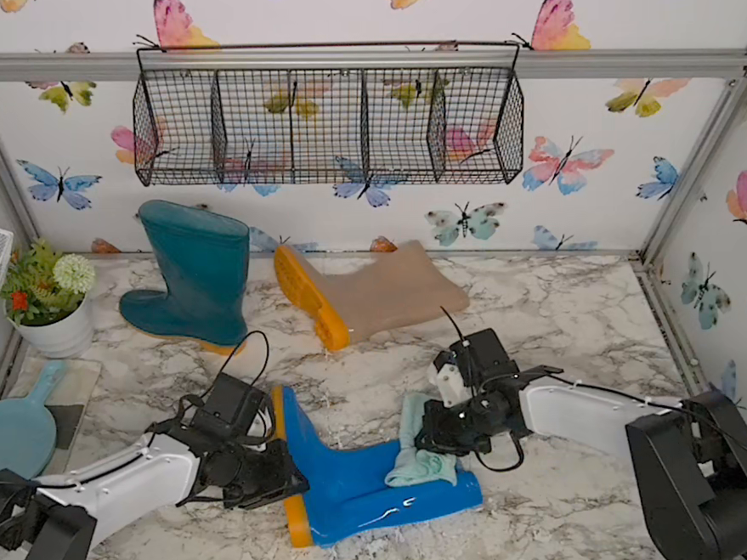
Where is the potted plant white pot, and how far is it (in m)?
(67, 334), 1.020 m
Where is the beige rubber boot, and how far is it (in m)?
(407, 282), 1.181 m
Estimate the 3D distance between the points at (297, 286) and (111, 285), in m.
0.355
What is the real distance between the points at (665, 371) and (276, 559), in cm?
70.9
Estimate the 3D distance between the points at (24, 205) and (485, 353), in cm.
85.7
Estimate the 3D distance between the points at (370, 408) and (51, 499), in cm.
61.3
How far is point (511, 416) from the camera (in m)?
0.728
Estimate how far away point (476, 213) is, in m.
1.206
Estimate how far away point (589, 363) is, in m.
1.075
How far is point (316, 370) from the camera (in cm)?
107.4
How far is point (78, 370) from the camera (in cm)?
106.2
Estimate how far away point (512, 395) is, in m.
0.711
